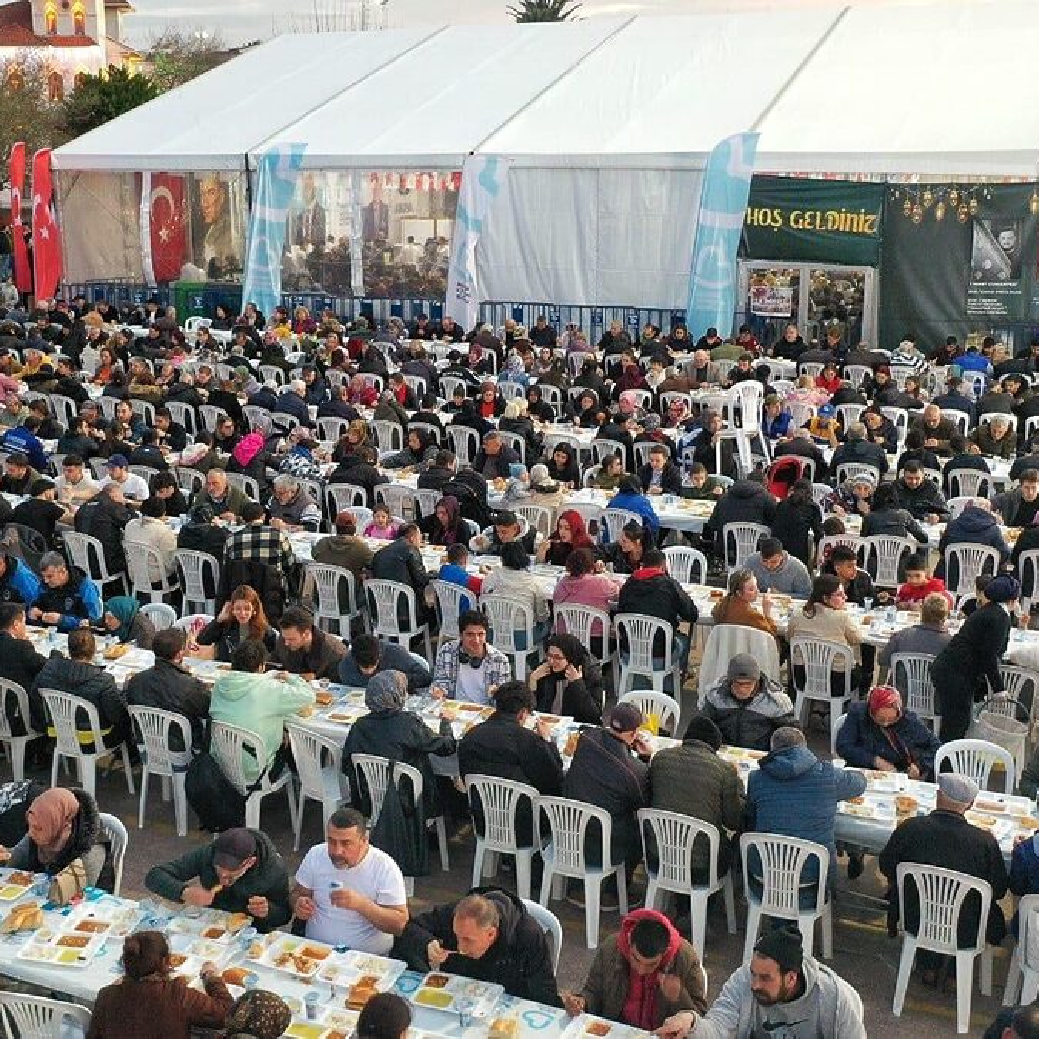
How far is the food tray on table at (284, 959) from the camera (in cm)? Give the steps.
Edges: (250, 944), (325, 964)
Actual span ≈ 30.8 cm
Span in the image = √((325 - 250)² + (964 - 944)²) = 78 px
Focal length ≈ 1430 px
Depth = focal length × actual span / span in the image = 1430 × 30.8 / 78 = 564.7 cm
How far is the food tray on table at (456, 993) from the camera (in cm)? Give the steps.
Edges: (395, 984), (497, 1000)
Actual span ≈ 38.7 cm
Span in the image = √((497 - 395)² + (1000 - 984)²) = 103 px
Depth = focal length × actual span / span in the image = 1430 × 38.7 / 103 = 537.3 cm
